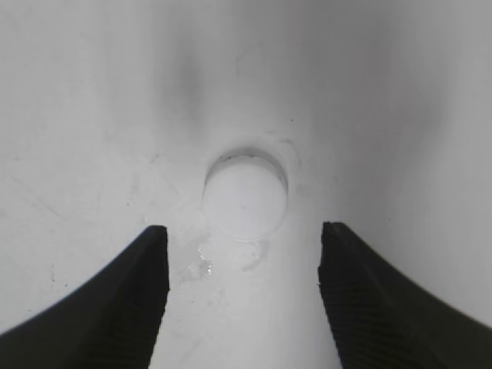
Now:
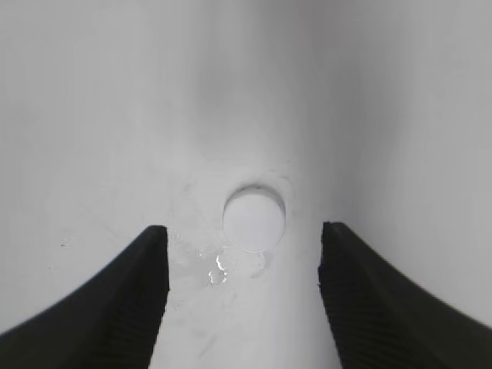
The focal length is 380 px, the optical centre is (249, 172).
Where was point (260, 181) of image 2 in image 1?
[253, 147]
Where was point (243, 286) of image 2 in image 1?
[233, 280]
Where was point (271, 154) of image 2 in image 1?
[267, 109]
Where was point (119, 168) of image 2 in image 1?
[60, 131]
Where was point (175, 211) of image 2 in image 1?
[141, 189]
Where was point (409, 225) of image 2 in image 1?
[451, 202]
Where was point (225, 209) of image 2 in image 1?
[206, 185]
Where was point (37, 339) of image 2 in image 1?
on the gripper
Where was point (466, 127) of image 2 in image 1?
out of view
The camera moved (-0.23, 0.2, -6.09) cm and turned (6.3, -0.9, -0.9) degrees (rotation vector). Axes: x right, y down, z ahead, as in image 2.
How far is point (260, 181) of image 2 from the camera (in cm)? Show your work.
In image 1: (253, 147)
Lens distortion: small
Corrected for the turn = (253, 147) rotated by (-6.3, 0.9, 0.9) degrees = (259, 189)
Shift in y = 189 - 181 = 8 px, too small to triangulate
Depth by eye ~ 23.2 cm
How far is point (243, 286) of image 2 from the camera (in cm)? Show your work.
In image 1: (233, 280)
Lens distortion: small
Corrected for the turn = (233, 280) rotated by (-6.3, 0.9, 0.9) degrees = (236, 326)
Shift in y = 326 - 286 = 40 px
Pixels from centre = 326 - 172 = 154 px
Depth = (focal length * move down - pixels from centre * move ahead) / shift = (380 * 0.2 - 154 * (-6.09)) / 40 = (76 - (-937.86)) / 40 = 1013.86 / 40 = 25.3 cm
